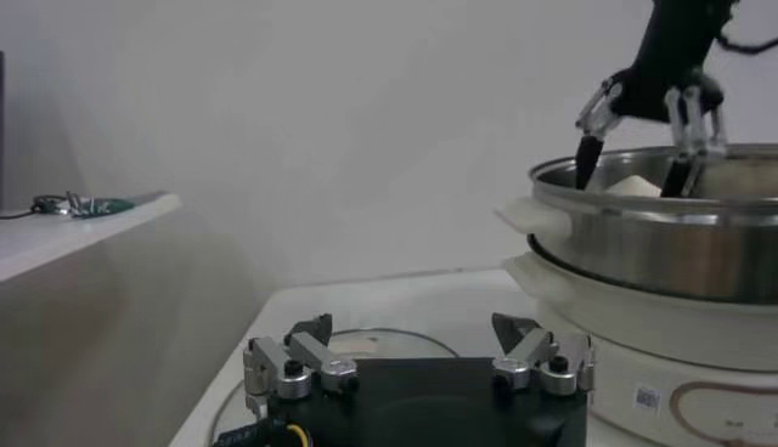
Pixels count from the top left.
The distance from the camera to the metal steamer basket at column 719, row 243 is 26.3 cm.
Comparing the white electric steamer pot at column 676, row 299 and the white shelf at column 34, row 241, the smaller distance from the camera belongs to the white electric steamer pot.
